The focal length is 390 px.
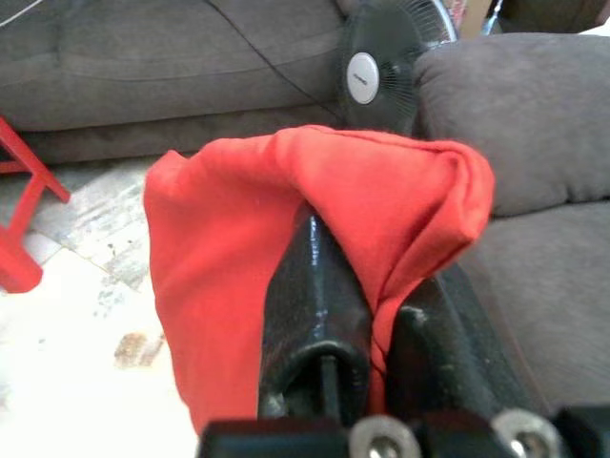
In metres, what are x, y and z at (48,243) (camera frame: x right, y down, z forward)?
(-0.660, 0.054, 0.998)

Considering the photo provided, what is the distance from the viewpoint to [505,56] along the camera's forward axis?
1.720 feet

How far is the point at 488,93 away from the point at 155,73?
2.407ft

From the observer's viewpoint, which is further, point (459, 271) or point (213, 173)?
point (213, 173)

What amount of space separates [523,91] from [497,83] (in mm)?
34

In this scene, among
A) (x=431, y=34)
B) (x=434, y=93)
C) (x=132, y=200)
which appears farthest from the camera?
(x=132, y=200)

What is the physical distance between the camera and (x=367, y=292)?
5.9 cm

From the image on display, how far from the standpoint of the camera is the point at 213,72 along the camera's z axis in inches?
36.33

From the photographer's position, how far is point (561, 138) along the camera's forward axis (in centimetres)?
48.8

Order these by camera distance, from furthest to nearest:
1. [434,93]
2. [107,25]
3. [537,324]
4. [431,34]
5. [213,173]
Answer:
[107,25] > [431,34] > [434,93] > [537,324] > [213,173]

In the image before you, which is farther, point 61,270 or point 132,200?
point 132,200

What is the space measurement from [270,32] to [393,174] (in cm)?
96.8

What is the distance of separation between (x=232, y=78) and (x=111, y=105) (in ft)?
0.985

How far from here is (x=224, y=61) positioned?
91.6 centimetres

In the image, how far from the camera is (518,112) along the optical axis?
48.8 centimetres

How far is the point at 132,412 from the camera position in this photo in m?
0.743

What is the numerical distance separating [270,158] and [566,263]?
0.507m

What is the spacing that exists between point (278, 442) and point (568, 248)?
0.546m

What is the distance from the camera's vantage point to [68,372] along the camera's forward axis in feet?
2.588

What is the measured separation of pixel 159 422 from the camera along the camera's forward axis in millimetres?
734

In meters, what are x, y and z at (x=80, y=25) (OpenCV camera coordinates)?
(-0.511, -0.453, 0.888)

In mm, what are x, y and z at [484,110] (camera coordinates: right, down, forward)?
(231, -144, 494)

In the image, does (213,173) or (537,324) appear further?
(537,324)
